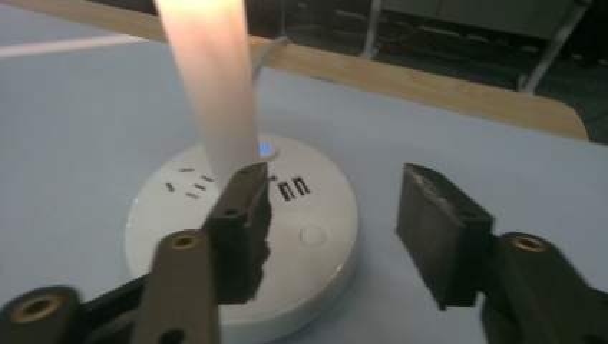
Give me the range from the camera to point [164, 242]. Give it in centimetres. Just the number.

6.9

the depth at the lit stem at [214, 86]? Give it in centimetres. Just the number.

9.7

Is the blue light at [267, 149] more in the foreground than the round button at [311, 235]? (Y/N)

N.

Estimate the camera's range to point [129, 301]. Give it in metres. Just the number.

0.066

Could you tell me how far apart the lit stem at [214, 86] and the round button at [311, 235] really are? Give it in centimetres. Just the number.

8.3

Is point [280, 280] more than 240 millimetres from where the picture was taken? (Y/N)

N.

